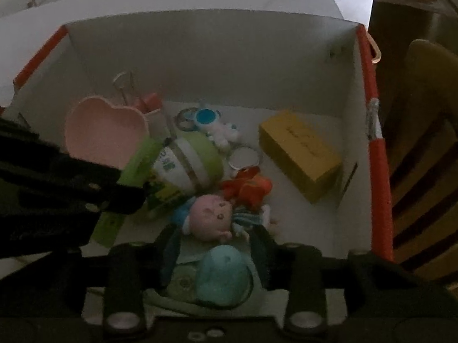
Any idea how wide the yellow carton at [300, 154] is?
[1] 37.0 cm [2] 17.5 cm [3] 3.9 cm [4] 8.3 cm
3
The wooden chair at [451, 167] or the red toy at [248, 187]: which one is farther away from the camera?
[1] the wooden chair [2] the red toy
1
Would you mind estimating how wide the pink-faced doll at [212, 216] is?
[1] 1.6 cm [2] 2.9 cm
2
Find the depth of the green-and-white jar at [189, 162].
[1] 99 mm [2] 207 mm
2
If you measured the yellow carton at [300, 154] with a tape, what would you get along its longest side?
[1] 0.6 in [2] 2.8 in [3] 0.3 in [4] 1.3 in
2
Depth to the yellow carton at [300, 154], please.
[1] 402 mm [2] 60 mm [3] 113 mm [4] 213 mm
4
